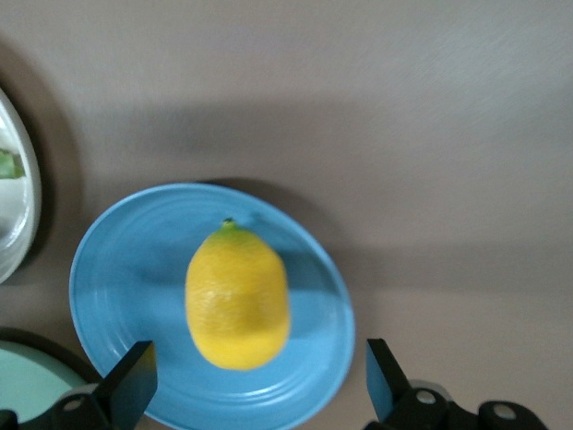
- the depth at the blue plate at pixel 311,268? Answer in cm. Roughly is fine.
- Roughly 23 centimeters from the viewpoint.
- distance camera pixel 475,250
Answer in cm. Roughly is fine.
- Looks like 22 centimeters.
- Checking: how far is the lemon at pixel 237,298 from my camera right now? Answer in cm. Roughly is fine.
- The camera is 20 centimeters from the lemon at pixel 237,298.
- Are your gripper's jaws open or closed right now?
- Open.
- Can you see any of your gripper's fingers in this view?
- Yes, two of them.
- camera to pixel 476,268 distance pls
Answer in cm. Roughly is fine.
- Pixel 476,268 sits about 23 centimeters away.
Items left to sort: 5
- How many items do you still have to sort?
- You have 5 items left to sort.
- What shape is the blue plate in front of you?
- The blue plate is round.
